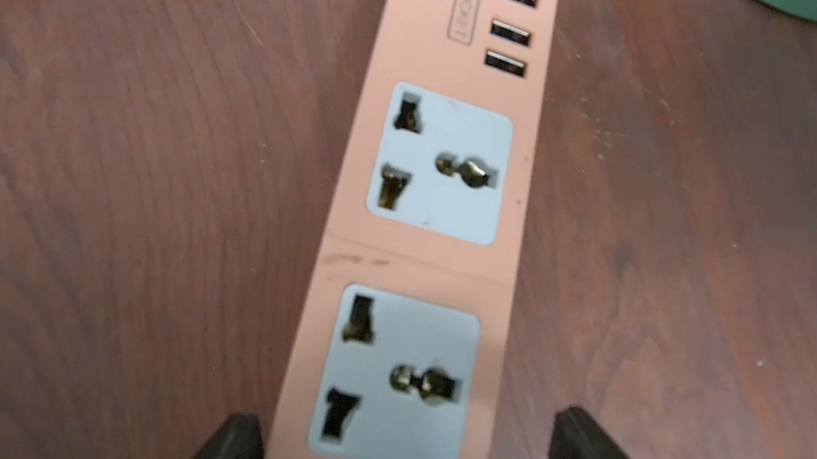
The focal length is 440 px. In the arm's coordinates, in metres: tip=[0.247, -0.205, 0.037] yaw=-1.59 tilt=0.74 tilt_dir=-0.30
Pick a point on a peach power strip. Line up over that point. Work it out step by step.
Peach power strip: pixel (378, 448)
Spot straight below the gripper: (413, 417)
Offset right in the picture ≈ -0.009 m
Offset up in the picture ≈ -0.003 m
Picture right, in the arm's axes = (cos(yaw), sin(yaw)) = (cos(-1.59), sin(-1.59)) = (-0.019, -1.000)
Picture up, in the arm's axes = (-sin(yaw), cos(yaw)) = (1.000, -0.019)
Move = offset right × picture right + offset up × picture up = -0.009 × (-0.019, -1.000) + (-0.003) × (1.000, -0.019) = (-0.003, 0.009) m
New position = tip + move = (0.247, -0.205) + (-0.003, 0.009) = (0.244, -0.196) m
Length of the move = √((-0.003)² + 0.009²) = 0.009 m
Already lined up (within 0.02 m)? 0.009 < 0.02, so yes
